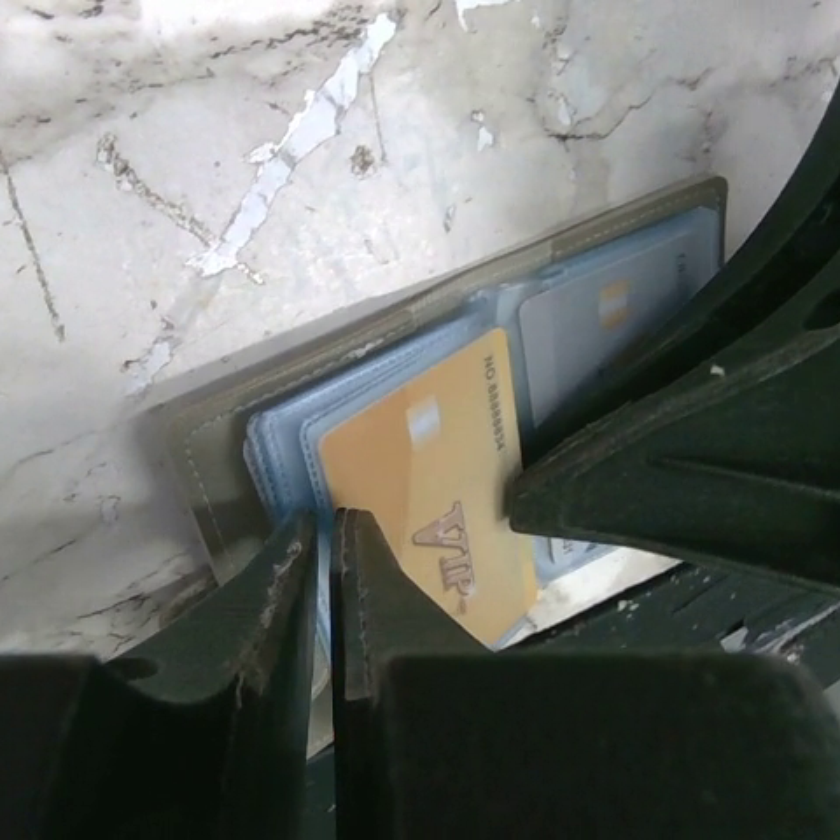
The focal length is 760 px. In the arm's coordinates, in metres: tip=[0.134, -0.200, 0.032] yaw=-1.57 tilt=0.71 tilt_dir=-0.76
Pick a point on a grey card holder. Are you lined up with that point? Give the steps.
Grey card holder: pixel (203, 419)
Going straight down, the gripper lands at: (279, 480)
Offset right in the image ~ -0.017 m
Offset up in the image ~ 0.018 m
Image right, in the arm's axes = (cos(yaw), sin(yaw)) = (cos(-1.57), sin(-1.57)) = (0.001, -1.000)
Image up, in the arm's axes = (-sin(yaw), cos(yaw)) = (1.000, 0.001)
Move = offset right * image right + offset up * image up = -0.017 * (0.001, -1.000) + 0.018 * (1.000, 0.001) = (0.018, 0.017) m
New position = tip + move = (0.134, -0.200) + (0.018, 0.017) = (0.152, -0.183) m
Length of the move = sqrt(0.018**2 + 0.017**2) = 0.025 m
Lined up (within 0.02 m)? 0.025 >= 0.02, so no
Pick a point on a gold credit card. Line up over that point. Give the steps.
Gold credit card: pixel (419, 459)
Going straight down, the gripper lands at: (279, 480)
Offset right in the image ~ 0.025 m
Offset up in the image ~ 0.006 m
Image right, in the arm's axes = (cos(yaw), sin(yaw)) = (cos(-1.57), sin(-1.57)) = (0.001, -1.000)
Image up, in the arm's axes = (-sin(yaw), cos(yaw)) = (1.000, 0.001)
Move = offset right * image right + offset up * image up = 0.025 * (0.001, -1.000) + 0.006 * (1.000, 0.001) = (0.006, -0.025) m
New position = tip + move = (0.134, -0.200) + (0.006, -0.025) = (0.140, -0.225) m
Length of the move = sqrt(0.006**2 + (-0.025)**2) = 0.026 m
Lined up before moving (within 0.02 m)? 0.026 >= 0.02, so no
